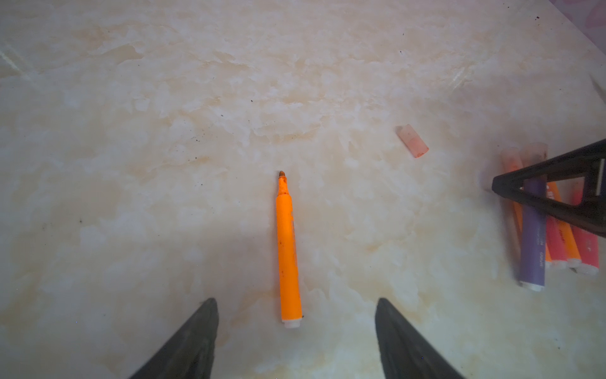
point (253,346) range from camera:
15.6 cm
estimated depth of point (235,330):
15.8 cm
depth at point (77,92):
22.2 cm
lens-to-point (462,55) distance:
34.7 cm
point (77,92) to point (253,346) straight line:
29.1 cm
